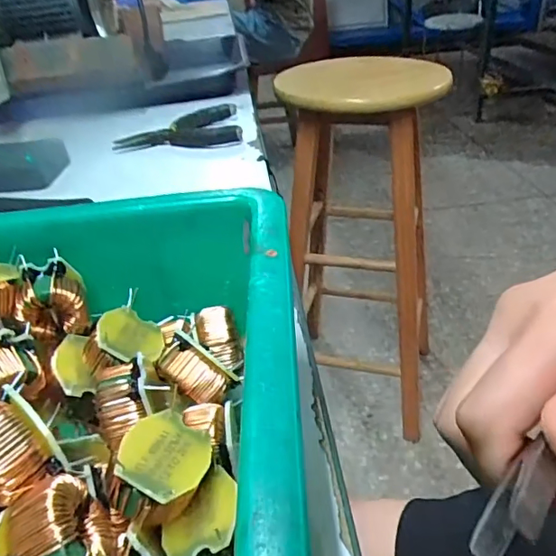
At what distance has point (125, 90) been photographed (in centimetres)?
62.0

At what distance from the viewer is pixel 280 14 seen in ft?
6.393

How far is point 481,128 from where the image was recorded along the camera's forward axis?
101.44 inches

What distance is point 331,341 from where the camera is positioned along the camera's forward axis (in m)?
1.344

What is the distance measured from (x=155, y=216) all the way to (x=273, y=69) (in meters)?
2.148

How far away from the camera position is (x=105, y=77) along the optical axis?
0.606m

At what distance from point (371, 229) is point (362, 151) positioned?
0.553m

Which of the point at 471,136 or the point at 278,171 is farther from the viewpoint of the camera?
the point at 471,136

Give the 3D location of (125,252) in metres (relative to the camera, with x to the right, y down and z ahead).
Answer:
(-0.067, -0.011, 0.227)

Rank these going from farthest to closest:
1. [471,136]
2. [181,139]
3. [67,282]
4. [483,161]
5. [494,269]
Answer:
[471,136], [483,161], [494,269], [181,139], [67,282]

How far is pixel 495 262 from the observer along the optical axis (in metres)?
1.621

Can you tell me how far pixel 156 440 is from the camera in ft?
0.511

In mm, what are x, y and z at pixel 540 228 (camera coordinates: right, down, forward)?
(890, -167, 1758)

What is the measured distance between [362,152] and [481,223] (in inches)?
23.09

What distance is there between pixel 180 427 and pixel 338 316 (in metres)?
1.254

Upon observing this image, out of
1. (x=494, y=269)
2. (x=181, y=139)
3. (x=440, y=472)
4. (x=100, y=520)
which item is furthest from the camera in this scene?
(x=494, y=269)

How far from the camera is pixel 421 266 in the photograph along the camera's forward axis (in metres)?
1.137

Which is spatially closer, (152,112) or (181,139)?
(181,139)

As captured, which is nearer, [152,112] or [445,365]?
[152,112]

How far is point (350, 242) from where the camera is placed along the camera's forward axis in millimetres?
1722

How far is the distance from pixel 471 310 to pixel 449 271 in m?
0.200

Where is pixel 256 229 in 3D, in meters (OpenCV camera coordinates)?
(-0.008, -0.018, 0.189)

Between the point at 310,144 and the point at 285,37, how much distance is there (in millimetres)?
993
